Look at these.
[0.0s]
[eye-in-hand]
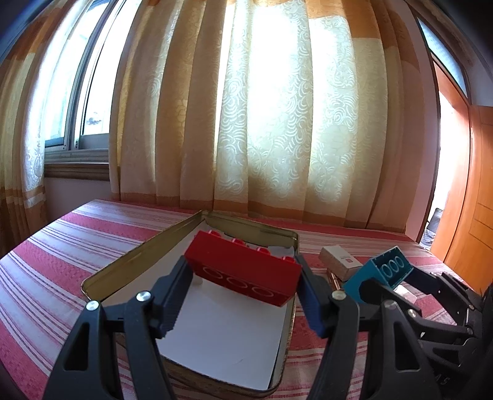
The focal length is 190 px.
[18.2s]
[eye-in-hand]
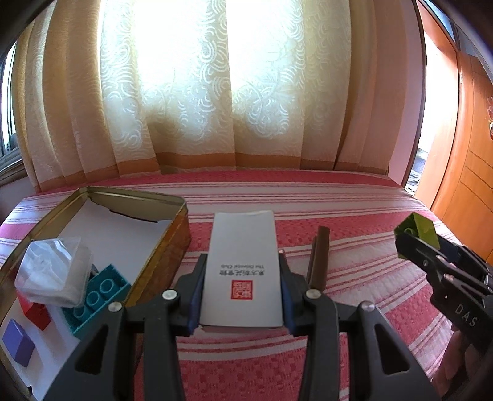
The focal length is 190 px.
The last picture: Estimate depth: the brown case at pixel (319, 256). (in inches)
6.7

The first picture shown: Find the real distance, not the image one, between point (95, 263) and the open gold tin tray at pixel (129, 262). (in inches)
3.8

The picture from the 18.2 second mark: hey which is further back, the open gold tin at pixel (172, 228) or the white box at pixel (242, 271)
open gold tin

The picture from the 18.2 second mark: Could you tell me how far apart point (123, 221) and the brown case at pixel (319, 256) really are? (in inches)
9.7

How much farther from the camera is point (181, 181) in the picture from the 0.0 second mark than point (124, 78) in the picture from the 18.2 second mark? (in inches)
10.0

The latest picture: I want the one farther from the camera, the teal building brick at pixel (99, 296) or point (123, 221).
point (123, 221)

